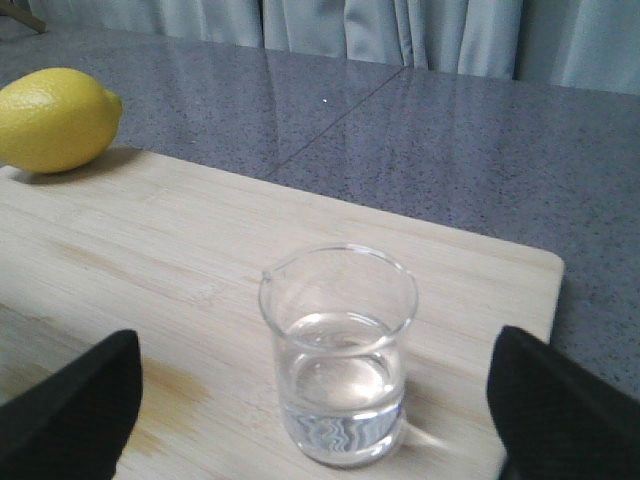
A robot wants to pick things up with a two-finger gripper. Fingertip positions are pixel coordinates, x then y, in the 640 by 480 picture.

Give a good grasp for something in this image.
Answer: [[232, 353], [444, 349]]

